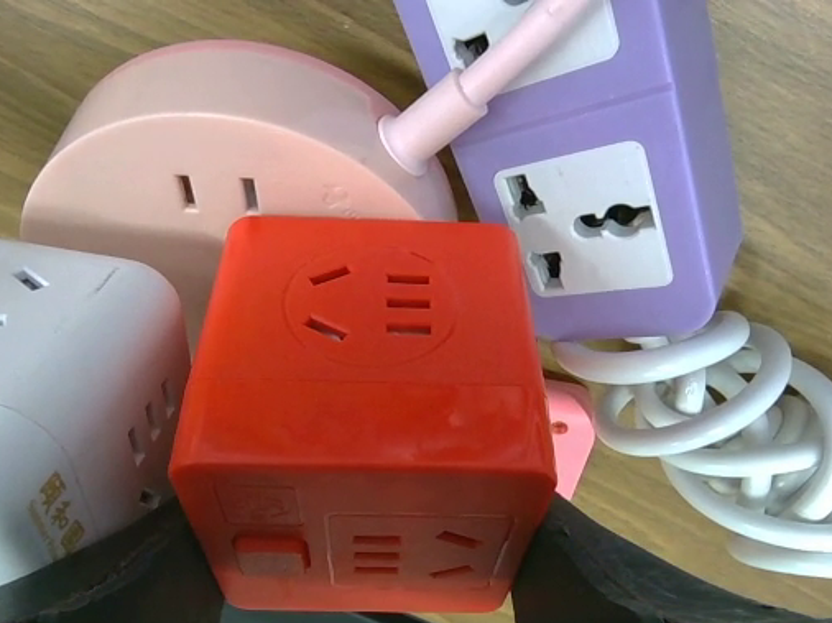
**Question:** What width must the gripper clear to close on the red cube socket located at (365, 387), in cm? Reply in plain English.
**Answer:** The red cube socket located at (365, 387) has a width of 6 centimeters.

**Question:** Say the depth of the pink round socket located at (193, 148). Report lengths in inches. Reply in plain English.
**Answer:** The pink round socket located at (193, 148) lies at roughly 5 inches from the camera.

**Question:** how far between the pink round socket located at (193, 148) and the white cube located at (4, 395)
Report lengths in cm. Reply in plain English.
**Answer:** The estimated distance from the white cube located at (4, 395) to the pink round socket located at (193, 148) is 6 centimeters.

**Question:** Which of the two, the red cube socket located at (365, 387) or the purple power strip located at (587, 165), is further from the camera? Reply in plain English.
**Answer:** Of the red cube socket located at (365, 387) and the purple power strip located at (587, 165), the one farther from the camera is the purple power strip.

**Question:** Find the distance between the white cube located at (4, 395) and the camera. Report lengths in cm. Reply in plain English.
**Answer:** The white cube located at (4, 395) is at a depth of 9 centimeters.

